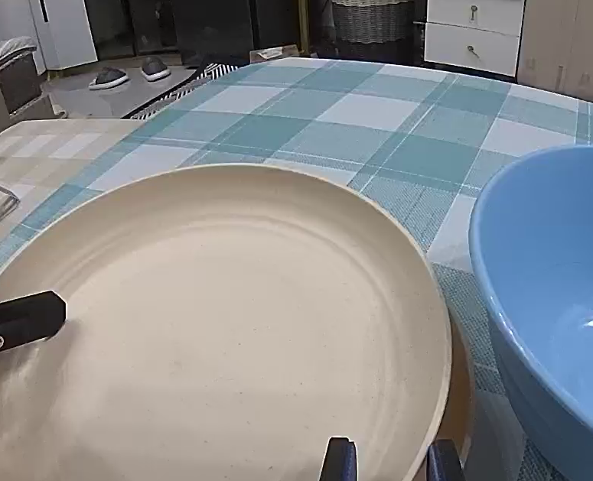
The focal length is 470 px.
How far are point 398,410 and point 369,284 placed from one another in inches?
2.22

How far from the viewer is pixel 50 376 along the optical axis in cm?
18.2

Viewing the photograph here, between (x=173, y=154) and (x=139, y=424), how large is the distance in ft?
1.012

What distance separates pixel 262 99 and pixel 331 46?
1761 millimetres

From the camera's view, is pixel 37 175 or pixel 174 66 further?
pixel 174 66

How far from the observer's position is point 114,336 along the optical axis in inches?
7.69

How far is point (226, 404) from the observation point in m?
0.178

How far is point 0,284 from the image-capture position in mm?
192

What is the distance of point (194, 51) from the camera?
2.381 metres

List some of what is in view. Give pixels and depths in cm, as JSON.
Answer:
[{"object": "cream plate", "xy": [213, 376], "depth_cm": 18.6}]

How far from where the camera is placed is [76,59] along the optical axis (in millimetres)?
3024

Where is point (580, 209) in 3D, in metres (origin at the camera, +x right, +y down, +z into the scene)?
(0.128, -0.019, 0.187)

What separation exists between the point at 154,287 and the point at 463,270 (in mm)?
170

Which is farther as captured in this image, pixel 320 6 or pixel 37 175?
pixel 320 6

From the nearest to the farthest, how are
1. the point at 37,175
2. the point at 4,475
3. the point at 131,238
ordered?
1. the point at 4,475
2. the point at 131,238
3. the point at 37,175

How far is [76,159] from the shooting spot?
68.4 centimetres

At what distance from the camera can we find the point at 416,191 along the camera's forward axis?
330 mm

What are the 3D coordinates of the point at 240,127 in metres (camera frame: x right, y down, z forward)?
(-0.058, -0.114, 0.461)
